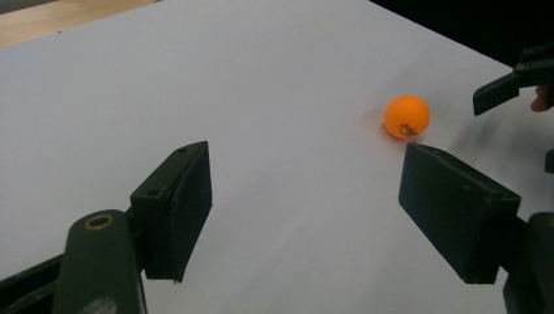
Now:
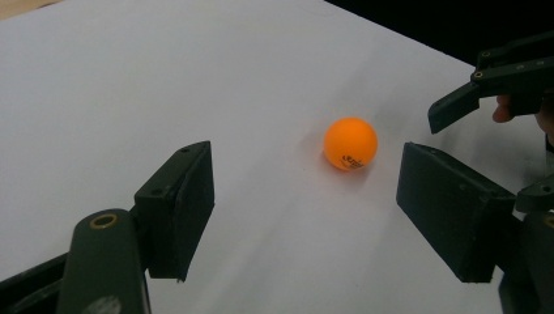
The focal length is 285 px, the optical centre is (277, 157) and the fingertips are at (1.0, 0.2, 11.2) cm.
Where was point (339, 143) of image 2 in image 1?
[398, 114]
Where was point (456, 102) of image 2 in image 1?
[498, 89]
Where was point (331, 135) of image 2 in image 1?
[391, 109]
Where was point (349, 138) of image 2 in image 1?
[408, 110]
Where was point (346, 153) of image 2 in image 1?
[404, 122]
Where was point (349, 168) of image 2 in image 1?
[405, 135]
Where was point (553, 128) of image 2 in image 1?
out of view
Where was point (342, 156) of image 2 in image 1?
[401, 124]
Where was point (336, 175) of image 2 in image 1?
[392, 143]
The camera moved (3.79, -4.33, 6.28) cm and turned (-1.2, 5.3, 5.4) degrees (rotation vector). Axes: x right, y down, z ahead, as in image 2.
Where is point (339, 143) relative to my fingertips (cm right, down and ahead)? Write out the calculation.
Same point in image 1: (398, 114)
Lens distortion: small
With the camera's turn undone = (398, 114) rotated by (1.2, -5.3, -5.4) degrees = (364, 100)
Disparity in y = 100 - 143 = -43 px
Pixels from centre = 100 - 157 = -57 px
Depth = (focal length * move down - pixels from centre * move ahead) / disparity = (285 * (-4.33) - (-57) * 6.28) / (-43) = (-1234.05 - (-357.96)) / (-43) = -876.09 / (-43) = 20.4 cm
Right of the camera = (x - centre x) * depth / focal length = (339 - 277) * 20.4 / 285 = 4.4 cm
Down from the camera = (y - centre y) * depth / focal length = (143 - 157) * 20.4 / 285 = -1.0 cm
Offset = (right, down, depth) - fingertips = (4.4, -1.0, 20.4) - (1.0, 0.2, 11.2) = (3.4, -1.2, 9.2) cm
Between the fingers? no
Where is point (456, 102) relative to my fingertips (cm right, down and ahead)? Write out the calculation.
Same point in image 1: (498, 89)
Lens distortion: small
With the camera's turn undone = (498, 89) rotated by (1.2, -5.3, -5.4) degrees = (453, 69)
Disparity in y = 69 - 102 = -33 px
Pixels from centre = 69 - 157 = -88 px
Depth = (focal length * move down - pixels from centre * move ahead) / disparity = (285 * (-4.33) - (-88) * 6.28) / (-33) = (-1234.05 - (-552.64)) / (-33) = -681.41 / (-33) = 20.6 cm
Right of the camera ~ 13.2 cm
Down from the camera ~ -4.0 cm
Offset = (right, down, depth) - fingertips = (13.2, -4.0, 20.6) - (1.0, 0.2, 11.2) = (12.2, -4.2, 9.4) cm
Between the fingers? no
